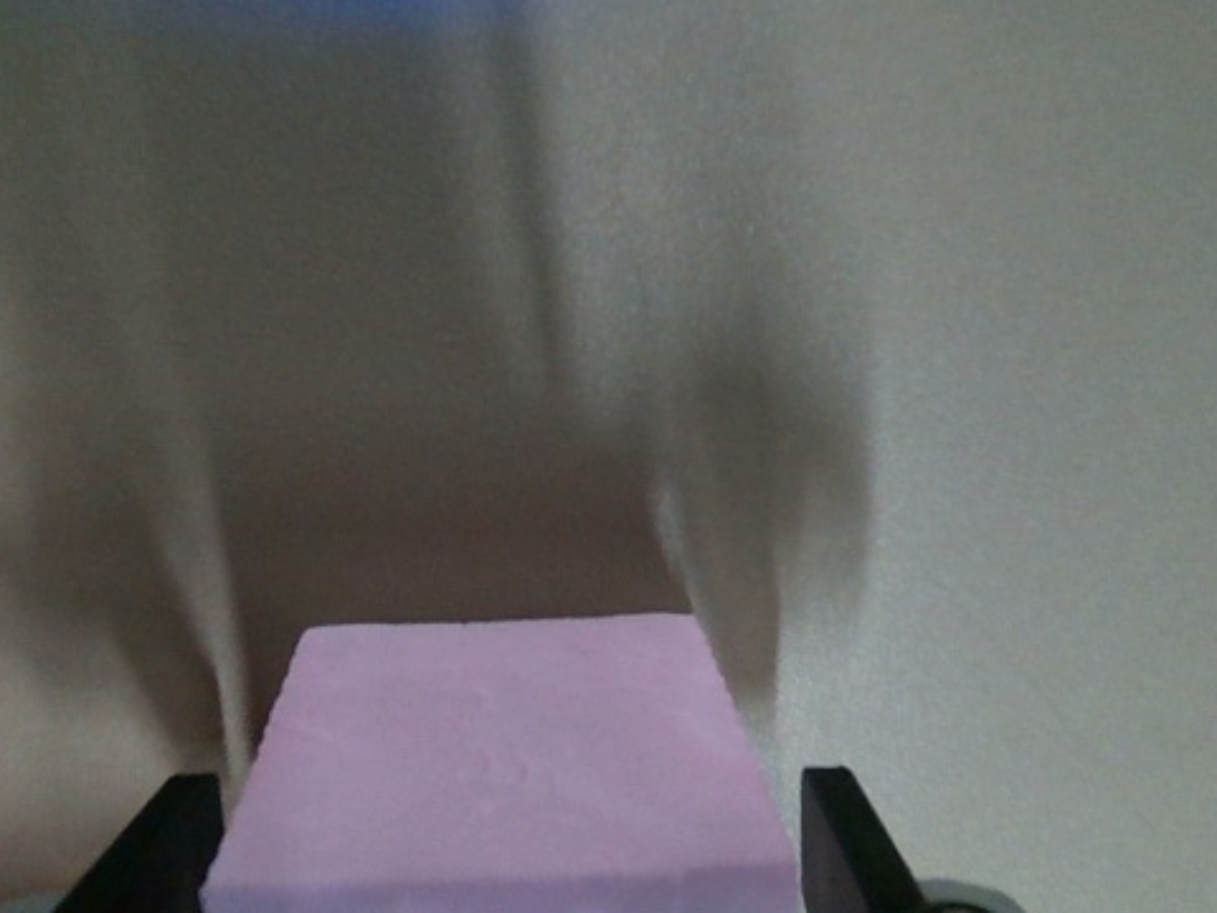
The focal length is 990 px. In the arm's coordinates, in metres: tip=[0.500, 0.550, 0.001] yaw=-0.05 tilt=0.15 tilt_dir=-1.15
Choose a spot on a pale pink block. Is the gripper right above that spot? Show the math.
Pale pink block: at (503, 825)
Spot straight below the gripper: (513, 768)
Gap right in the picture ≈ -0.001 m
Gap up in the picture ≈ 0.026 m, ignoring height (the point only appears below the landing spot because of the viewpoint)
Picture right, in the arm's axes = (cos(yaw), sin(yaw)) = (cos(-0.05), sin(-0.05)) = (0.999, -0.050)
Picture up, in the arm's axes = (-sin(yaw), cos(yaw)) = (0.050, 0.999)
Move = gap right * picture right + gap up * picture up = -0.001 * (0.999, -0.050) + 0.026 * (0.050, 0.999) = (0.000, 0.026) m
Goal = tip + move = (0.500, 0.550) + (0.000, 0.026) = (0.500, 0.576) m
Distance to move = sqrt(0.000^2 + 0.026^2) = 0.026 m
Lined up (within 0.02 m)? 0.026 >= 0.02, so no
